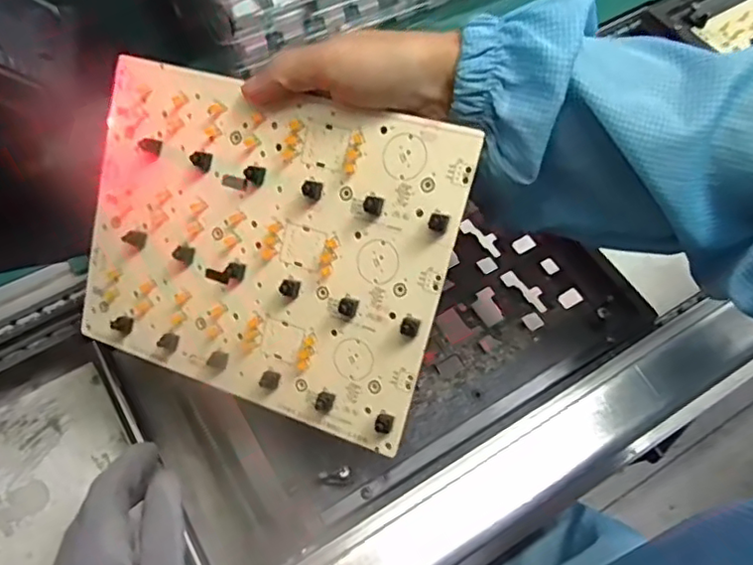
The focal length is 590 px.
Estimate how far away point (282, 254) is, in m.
0.321
